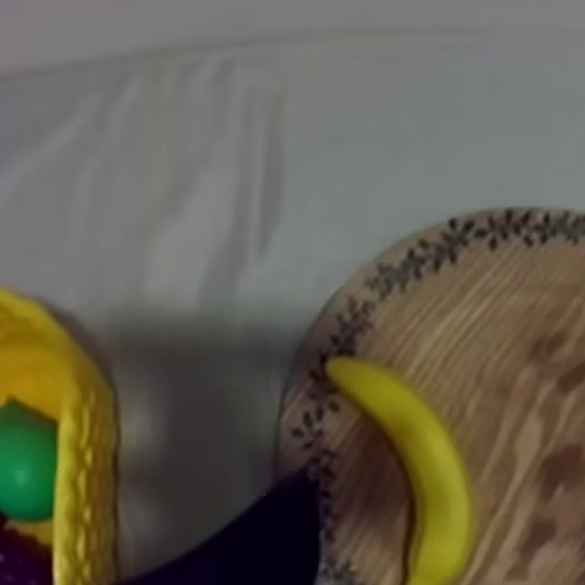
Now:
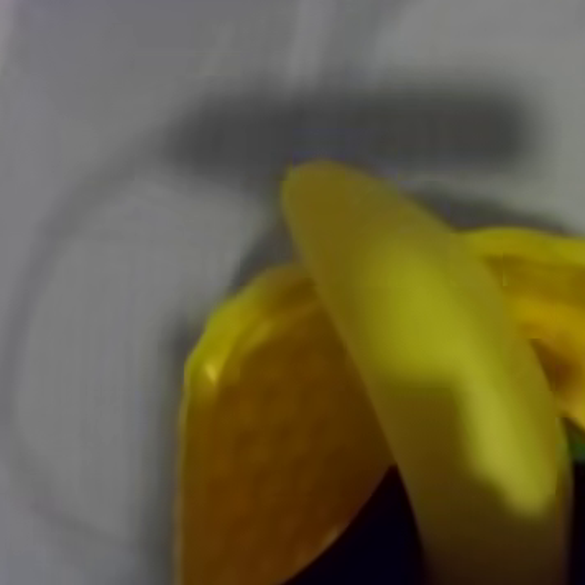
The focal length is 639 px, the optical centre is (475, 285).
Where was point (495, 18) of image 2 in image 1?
[28, 218]
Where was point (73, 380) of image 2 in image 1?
out of view
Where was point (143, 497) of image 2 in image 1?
out of view
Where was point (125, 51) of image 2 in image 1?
out of view
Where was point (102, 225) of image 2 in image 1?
out of view
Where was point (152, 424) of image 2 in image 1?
out of view
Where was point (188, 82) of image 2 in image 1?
out of view
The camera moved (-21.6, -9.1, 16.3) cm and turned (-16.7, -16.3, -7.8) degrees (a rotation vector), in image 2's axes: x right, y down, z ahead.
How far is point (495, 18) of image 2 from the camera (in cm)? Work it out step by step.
Match in image 1: (28, 218)
Lens distortion: too large to triangulate
Depth ≈ 28.1 cm
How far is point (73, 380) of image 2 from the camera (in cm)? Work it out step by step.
Match in image 1: out of view, so can't triangulate
Depth ≈ 31.0 cm
